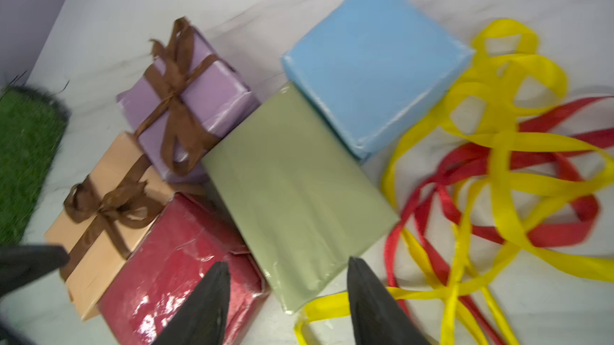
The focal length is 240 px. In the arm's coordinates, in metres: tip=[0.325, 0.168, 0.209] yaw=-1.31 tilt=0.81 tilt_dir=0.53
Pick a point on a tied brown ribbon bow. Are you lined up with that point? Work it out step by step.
Tied brown ribbon bow: at (108, 205)
Going straight down, the gripper lands at: (324, 244)
Offset right in the picture ≈ -0.256 m
Offset up in the picture ≈ 0.031 m
Picture right, in the arm's axes = (cos(yaw), sin(yaw)) = (cos(-1.31), sin(-1.31)) = (0.258, -0.966)
Picture up, in the arm's axes = (-sin(yaw), cos(yaw)) = (0.966, 0.258)
Move = offset right × picture right + offset up × picture up = -0.256 × (0.258, -0.966) + 0.031 × (0.966, 0.258) = (-0.036, 0.255) m
Target = tip + move = (0.325, 0.168) + (-0.036, 0.255) = (0.289, 0.423) m
Distance to move = √((-0.036)² + 0.255²) = 0.258 m
Lined up (within 0.02 m)? 0.258 ≥ 0.02, so no
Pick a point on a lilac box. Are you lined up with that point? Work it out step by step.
Lilac box: at (215, 95)
Going straight down, the gripper lands at: (324, 244)
Offset right in the picture ≈ -0.114 m
Offset up in the picture ≈ 0.142 m
Picture right, in the arm's axes = (cos(yaw), sin(yaw)) = (cos(-1.31), sin(-1.31)) = (0.258, -0.966)
Picture up, in the arm's axes = (-sin(yaw), cos(yaw)) = (0.966, 0.258)
Move = offset right × picture right + offset up × picture up = -0.114 × (0.258, -0.966) + 0.142 × (0.966, 0.258) = (0.108, 0.147) m
Target = tip + move = (0.325, 0.168) + (0.108, 0.147) = (0.433, 0.315) m
Distance to move = √(0.108² + 0.147²) = 0.182 m
Lined up (within 0.02 m)? 0.182 ≥ 0.02, so no
